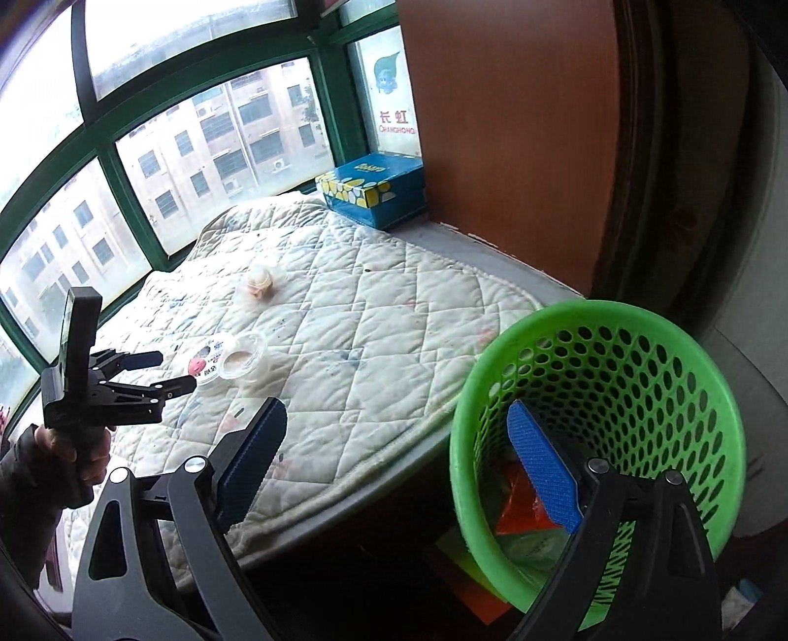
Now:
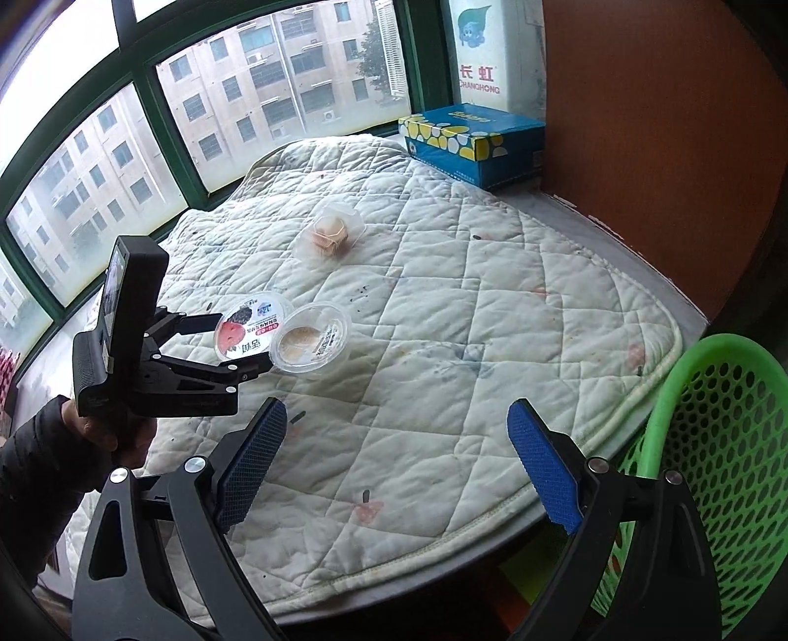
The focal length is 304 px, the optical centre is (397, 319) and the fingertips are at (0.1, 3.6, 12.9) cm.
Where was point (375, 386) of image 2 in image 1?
[288, 385]
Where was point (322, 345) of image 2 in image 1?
[249, 362]
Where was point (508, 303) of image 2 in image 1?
[383, 315]
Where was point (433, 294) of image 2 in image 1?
[330, 317]
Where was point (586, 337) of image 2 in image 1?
[445, 330]
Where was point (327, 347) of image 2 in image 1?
[252, 362]
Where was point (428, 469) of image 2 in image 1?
[320, 433]
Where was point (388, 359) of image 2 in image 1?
[297, 366]
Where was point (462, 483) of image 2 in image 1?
[344, 442]
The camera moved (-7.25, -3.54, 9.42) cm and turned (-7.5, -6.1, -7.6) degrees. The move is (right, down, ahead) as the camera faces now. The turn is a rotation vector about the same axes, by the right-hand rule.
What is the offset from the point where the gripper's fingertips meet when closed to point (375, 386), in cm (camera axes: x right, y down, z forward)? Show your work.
Match in image 1: (288, 385)
Lens distortion: too large to triangulate
Estimated depth ≈ 22.8 cm
Right of the camera ≈ -1.7 cm
Down from the camera ≈ 5.2 cm
From the fingertips = (right, down, depth) - fingertips = (-1.7, 5.2, 22.8) - (0.1, 3.6, 12.9) = (-1.8, 1.6, 9.9) cm
Between the fingers? no
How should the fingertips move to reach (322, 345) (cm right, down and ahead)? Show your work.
Match in image 1: (249, 362)
Lens distortion: small
Corrected for the turn = (249, 362) rotated by (7.5, 6.1, 7.6) degrees = (286, 304)
Disparity in y = 304 - 345 = -41 px
Pixels from centre = 304 - 319 = -15 px
Depth = (focal length * move down - pixels from centre * move ahead) / disparity = (304 * (-3.54) - (-15) * 9.42) / (-41) = (-1076.16 - (-141.3)) / (-41) = -934.86 / (-41) = 22.8 cm
Right of the camera = (x - centre x) * depth / focal length = (322 - 397) * 22.8 / 304 = -5.6 cm
Down from the camera = (y - centre y) * depth / focal length = (345 - 319) * 22.8 / 304 = 2.0 cm
From the fingertips = (right, down, depth) - fingertips = (-5.6, 2.0, 22.8) - (0.1, 3.6, 12.9) = (-5.7, -1.6, 9.9) cm
Between the fingers? no
